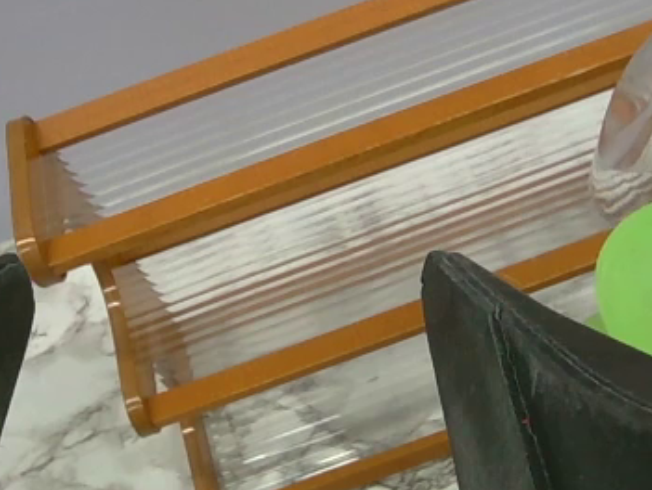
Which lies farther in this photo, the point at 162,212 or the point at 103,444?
the point at 103,444

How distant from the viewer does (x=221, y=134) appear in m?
0.426

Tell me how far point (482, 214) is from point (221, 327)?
256 millimetres

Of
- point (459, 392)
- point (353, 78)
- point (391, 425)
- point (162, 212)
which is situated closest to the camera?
point (459, 392)

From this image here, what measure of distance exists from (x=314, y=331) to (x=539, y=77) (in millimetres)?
328

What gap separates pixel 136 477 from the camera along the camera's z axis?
0.601m

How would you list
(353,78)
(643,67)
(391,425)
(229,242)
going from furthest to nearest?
(229,242) → (391,425) → (353,78) → (643,67)

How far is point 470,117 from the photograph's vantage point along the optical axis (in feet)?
1.235

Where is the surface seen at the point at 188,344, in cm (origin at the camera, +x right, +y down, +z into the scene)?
(-12.2, 8.7, 64.4)

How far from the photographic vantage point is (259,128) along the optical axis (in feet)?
1.422

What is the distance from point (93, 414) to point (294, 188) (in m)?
0.365

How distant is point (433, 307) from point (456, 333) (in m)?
0.015

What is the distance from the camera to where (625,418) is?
74 mm

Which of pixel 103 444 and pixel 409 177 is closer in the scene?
pixel 103 444

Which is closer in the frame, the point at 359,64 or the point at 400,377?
the point at 359,64

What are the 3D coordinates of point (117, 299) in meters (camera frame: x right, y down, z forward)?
(-0.138, 0.036, 0.477)

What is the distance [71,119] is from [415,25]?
0.208 metres

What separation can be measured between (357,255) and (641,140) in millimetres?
395

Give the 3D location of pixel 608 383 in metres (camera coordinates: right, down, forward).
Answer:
(0.031, 0.015, 0.086)

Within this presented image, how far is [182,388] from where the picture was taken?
464 millimetres

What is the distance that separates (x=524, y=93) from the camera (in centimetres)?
38.0

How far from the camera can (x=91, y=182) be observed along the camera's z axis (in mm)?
427

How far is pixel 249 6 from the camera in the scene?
0.606 metres
